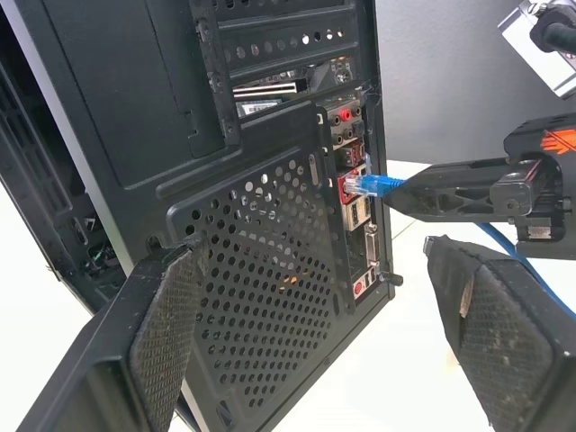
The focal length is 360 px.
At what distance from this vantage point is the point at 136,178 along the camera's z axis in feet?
0.453

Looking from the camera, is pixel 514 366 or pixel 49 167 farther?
pixel 49 167

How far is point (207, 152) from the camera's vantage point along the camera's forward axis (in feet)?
0.519

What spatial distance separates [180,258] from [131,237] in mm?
70

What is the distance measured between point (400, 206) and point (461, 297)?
129mm

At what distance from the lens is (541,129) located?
13.9 cm

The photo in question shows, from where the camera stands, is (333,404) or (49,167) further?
(49,167)

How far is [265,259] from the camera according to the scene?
0.195 meters

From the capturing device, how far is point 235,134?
0.166 metres

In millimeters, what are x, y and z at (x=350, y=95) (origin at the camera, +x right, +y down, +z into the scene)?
(40, -77, 223)

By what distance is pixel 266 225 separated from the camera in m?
0.191

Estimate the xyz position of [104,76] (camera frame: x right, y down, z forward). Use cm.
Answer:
(-6.4, -5.0, 12.4)

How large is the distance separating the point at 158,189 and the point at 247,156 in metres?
0.048

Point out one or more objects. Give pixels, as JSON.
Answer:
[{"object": "mesh grille", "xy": [261, 270]}]

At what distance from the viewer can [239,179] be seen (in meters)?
0.173

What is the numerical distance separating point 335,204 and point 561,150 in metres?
0.122

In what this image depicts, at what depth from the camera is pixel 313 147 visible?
206 mm

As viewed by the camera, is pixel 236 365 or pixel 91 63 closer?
pixel 91 63
